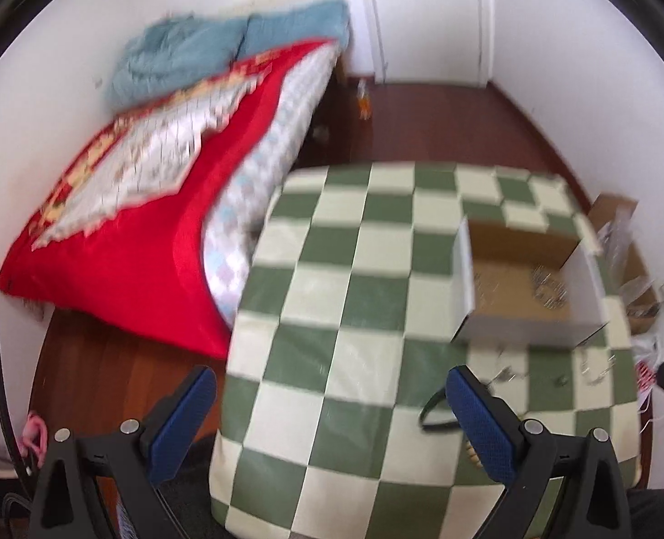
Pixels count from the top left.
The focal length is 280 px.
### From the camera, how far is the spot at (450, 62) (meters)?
1.630

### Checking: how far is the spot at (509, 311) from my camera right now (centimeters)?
29.3

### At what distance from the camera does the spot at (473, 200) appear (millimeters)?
405

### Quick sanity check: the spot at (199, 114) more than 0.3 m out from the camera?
Yes

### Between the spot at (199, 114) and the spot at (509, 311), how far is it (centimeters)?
86.4

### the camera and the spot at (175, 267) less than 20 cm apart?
No

